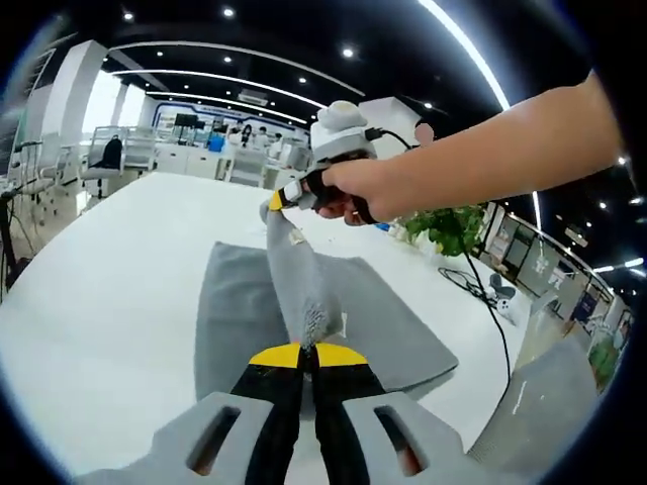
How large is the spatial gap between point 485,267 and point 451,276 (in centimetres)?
107.3

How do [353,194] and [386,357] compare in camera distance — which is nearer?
[353,194]

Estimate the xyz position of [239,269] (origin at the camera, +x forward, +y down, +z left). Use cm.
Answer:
(34.2, 3.9, 12.9)

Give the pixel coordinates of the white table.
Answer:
[101,273]

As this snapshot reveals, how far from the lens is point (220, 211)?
22.03 inches

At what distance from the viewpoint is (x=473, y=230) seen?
2.530 feet

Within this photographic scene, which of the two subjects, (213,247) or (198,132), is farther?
(198,132)

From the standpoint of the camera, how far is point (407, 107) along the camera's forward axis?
9.942ft

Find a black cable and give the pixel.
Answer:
[482, 293]

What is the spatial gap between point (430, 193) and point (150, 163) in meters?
2.796

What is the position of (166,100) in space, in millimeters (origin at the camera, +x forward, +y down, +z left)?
(4099, -4384, 4522)

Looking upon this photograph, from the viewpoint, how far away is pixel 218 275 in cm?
30.6

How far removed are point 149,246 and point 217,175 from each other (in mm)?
2496

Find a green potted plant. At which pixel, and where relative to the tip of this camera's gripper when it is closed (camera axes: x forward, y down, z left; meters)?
[450, 227], offset (0.625, -0.124, -0.549)

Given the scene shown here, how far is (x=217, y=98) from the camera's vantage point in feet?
15.171

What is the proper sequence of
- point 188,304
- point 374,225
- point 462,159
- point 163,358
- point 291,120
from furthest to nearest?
1. point 291,120
2. point 374,225
3. point 188,304
4. point 163,358
5. point 462,159

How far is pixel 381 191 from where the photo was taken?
0.191m

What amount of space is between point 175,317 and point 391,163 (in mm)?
281

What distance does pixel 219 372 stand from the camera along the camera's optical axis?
0.164 m

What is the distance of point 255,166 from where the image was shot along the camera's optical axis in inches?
98.80

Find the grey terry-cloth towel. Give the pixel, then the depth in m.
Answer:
(243, 303), 0.270 m
